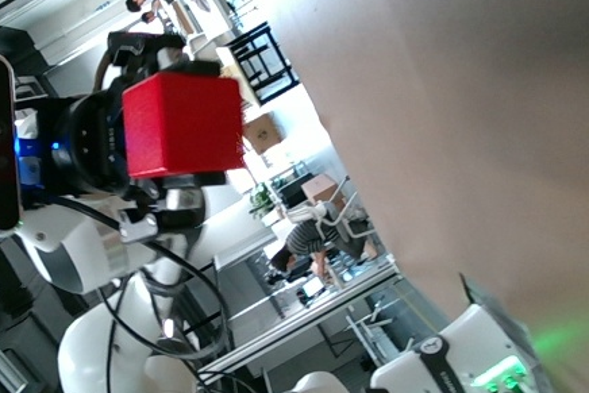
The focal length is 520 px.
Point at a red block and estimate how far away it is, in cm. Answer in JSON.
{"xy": [181, 118], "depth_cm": 26.9}
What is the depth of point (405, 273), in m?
1.404
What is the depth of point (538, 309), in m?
0.673
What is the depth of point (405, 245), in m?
1.220
